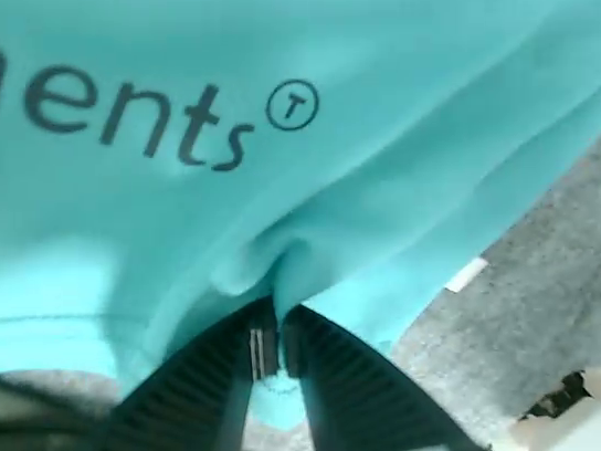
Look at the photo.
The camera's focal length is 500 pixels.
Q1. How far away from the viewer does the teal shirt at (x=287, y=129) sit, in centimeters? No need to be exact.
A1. approximately 11 cm

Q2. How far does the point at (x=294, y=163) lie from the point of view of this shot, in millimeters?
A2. approximately 112 mm

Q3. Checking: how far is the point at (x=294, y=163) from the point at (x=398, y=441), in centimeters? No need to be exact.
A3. approximately 6 cm

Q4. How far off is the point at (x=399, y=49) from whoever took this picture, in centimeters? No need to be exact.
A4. approximately 10 cm

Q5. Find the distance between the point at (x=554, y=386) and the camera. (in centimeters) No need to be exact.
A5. approximately 21 cm

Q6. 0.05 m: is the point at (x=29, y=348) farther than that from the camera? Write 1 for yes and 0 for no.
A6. 1

